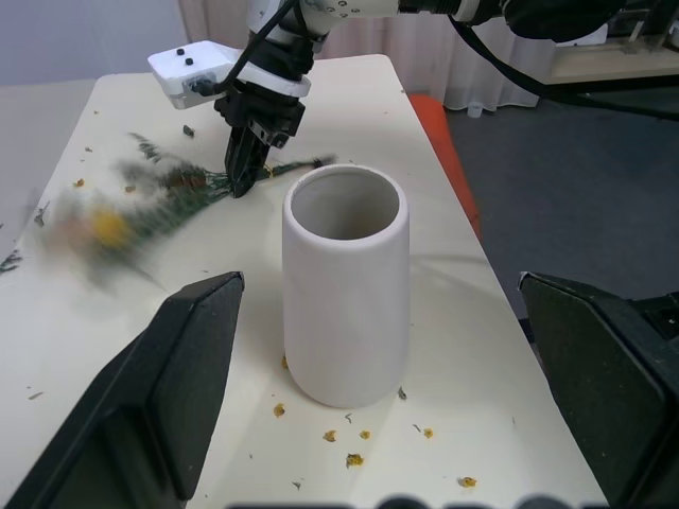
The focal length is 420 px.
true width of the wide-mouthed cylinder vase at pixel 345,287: 63 millimetres.
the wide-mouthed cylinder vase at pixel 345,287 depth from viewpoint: 187 millimetres.
